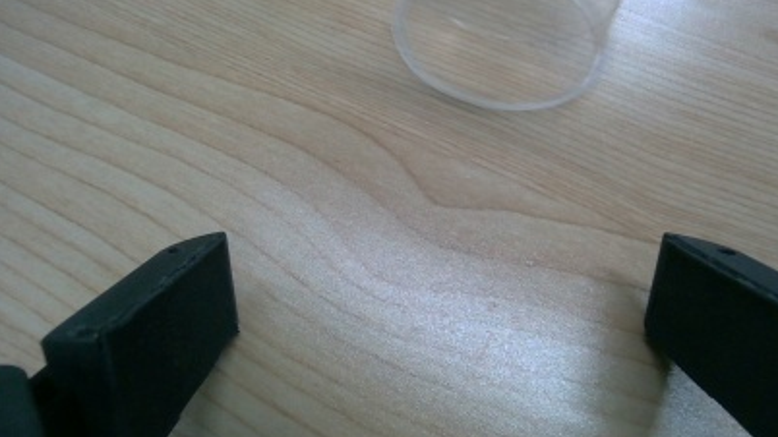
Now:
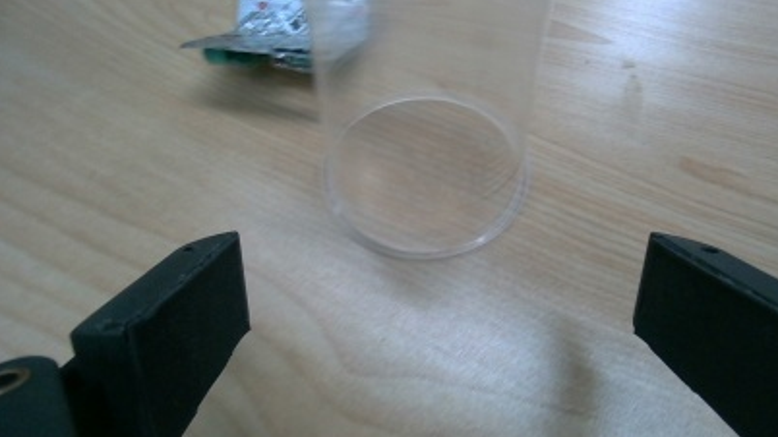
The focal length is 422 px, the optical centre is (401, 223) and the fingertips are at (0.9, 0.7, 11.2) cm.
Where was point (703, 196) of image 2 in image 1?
out of view
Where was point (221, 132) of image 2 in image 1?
out of view
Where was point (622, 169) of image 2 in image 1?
[705, 36]
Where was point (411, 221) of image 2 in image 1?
[488, 74]
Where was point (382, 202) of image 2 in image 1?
[456, 55]
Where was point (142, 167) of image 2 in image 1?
[198, 17]
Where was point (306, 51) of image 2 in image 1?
out of view
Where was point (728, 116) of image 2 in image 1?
out of view
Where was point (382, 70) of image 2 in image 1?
out of view
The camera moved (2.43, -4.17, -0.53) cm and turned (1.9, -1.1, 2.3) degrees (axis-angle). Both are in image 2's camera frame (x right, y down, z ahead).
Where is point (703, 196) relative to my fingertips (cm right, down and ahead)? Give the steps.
In image 1: out of view, so can't triangulate
Depth ≈ 13.4 cm
Right of the camera = (x − centre x) × depth / focal length = (703 − 401) × 13.4 / 422 = 9.6 cm
Down from the camera = (y − centre y) × depth / focal length = (196 − 223) × 13.4 / 422 = -0.9 cm
Offset = (right, down, depth) − fingertips = (9.6, -0.9, 13.4) − (0.9, 0.7, 11.2) = (8.7, -1.6, 2.2) cm
Between the fingers? no
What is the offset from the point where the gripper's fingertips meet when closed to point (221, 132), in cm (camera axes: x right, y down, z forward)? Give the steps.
In image 1: out of view, so can't triangulate
Depth ≈ 15.5 cm
Right of the camera = (x − centre x) × depth / focal length = (221 − 401) × 15.5 / 422 = -6.6 cm
Down from the camera = (y − centre y) × depth / focal length = (132 − 223) × 15.5 / 422 = -3.3 cm
Offset = (right, down, depth) − fingertips = (-6.6, -3.3, 15.5) − (0.9, 0.7, 11.2) = (-7.5, -4.0, 4.3) cm
Between the fingers? no
